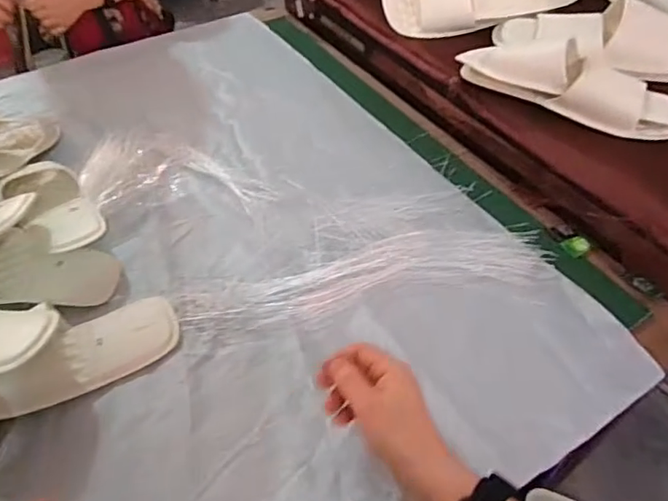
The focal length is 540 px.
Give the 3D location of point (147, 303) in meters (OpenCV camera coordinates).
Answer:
(-0.213, 0.060, 0.609)

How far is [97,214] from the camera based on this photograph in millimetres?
639

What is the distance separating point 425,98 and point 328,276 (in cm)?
39.5

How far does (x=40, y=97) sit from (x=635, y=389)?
3.214ft

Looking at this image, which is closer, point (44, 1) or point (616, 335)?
point (616, 335)

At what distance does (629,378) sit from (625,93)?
338 mm

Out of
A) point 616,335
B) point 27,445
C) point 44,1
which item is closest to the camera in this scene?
point 27,445

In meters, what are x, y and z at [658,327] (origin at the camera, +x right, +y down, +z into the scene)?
(0.357, 0.083, 0.635)

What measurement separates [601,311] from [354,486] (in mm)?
338

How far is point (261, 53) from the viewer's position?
98.3cm

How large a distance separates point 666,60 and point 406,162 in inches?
14.78

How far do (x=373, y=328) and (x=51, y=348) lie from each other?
33.7cm

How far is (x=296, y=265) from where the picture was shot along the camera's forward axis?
2.178ft

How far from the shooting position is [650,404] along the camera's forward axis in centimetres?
128.2

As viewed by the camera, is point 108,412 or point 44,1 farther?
point 44,1

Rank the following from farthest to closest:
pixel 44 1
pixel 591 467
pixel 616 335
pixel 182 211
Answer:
1. pixel 591 467
2. pixel 44 1
3. pixel 182 211
4. pixel 616 335

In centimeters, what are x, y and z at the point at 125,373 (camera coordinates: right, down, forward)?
(-21.8, 12.8, 56.3)

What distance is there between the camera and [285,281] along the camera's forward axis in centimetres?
64.0

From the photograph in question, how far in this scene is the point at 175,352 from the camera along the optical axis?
22.92 inches

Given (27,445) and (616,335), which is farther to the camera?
(616,335)

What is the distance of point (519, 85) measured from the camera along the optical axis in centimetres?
71.1

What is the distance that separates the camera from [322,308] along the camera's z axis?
617mm

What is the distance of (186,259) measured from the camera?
2.177 feet
